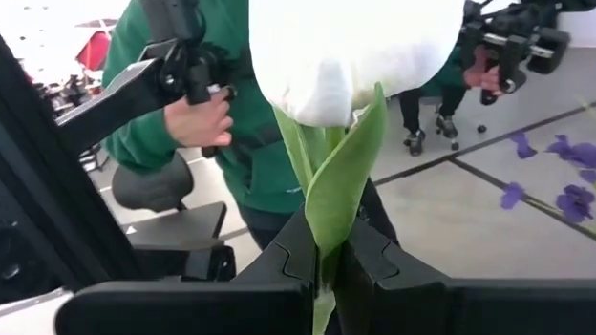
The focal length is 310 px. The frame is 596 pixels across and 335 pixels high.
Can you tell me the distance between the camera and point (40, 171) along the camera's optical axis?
139mm

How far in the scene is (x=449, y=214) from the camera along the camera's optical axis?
73.25 inches

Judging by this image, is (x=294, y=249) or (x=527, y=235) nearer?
(x=294, y=249)

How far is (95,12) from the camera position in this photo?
126.41 inches

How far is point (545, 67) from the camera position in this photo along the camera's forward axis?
1.371ft

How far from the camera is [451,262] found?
60.66 inches

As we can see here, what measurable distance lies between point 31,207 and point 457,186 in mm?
2284

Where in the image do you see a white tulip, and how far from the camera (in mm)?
[356,54], 72 mm

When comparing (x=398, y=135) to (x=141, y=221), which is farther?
(x=398, y=135)

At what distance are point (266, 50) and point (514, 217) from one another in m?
2.060

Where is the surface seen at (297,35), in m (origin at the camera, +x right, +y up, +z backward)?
(0.000, 0.030, -0.071)

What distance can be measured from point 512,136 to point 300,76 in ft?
9.684

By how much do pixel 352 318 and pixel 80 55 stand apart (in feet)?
13.877

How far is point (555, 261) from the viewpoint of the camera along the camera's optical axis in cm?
140.8

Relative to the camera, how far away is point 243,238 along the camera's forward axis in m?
2.118

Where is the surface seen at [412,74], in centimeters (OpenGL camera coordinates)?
(2.8, 2.3, -7.6)

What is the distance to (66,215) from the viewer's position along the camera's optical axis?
0.486 ft

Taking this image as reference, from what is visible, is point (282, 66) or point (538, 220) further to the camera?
point (538, 220)
